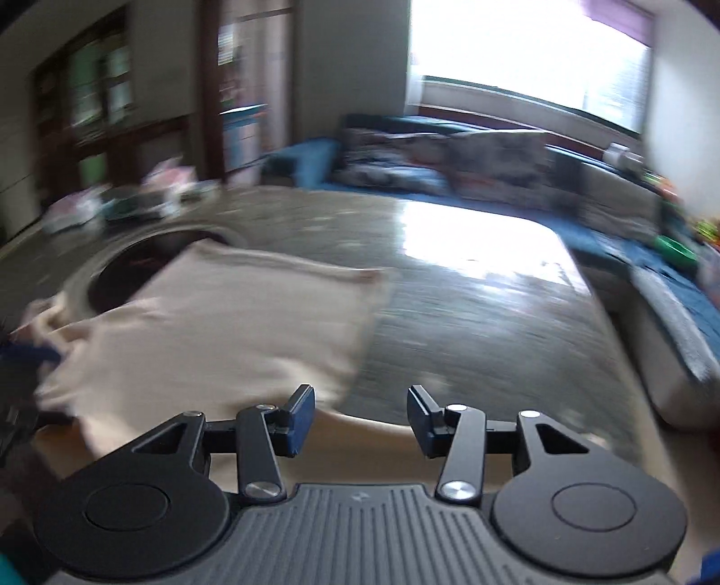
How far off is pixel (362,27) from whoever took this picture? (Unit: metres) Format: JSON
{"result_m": 1.565}
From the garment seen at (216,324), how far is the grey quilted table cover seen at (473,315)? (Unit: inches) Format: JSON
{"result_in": 10.5}
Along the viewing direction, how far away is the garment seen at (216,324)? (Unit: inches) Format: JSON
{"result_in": 12.3}
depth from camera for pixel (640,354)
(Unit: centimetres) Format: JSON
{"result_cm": 114.7}
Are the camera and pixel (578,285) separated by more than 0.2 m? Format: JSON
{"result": true}
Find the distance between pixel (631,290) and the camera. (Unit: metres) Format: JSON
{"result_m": 1.284}
